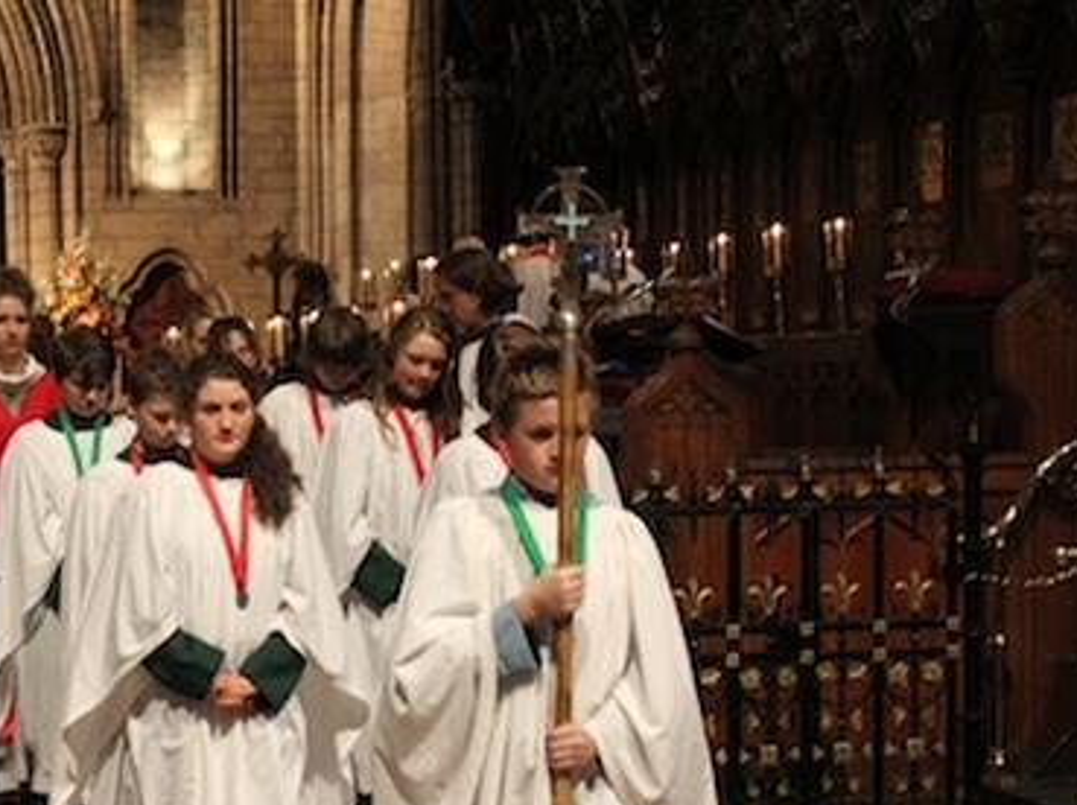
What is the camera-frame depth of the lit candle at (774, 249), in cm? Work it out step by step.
Edge pixels: (774, 221), (774, 280)
True span across the line of sight ≈ 29.2 cm
Apparent span = 280 - 221 = 59 px
Focal length ≈ 2700 px
Depth = focal length · true span / apparent span = 2700 · 29.2 / 59 = 1336.3 cm
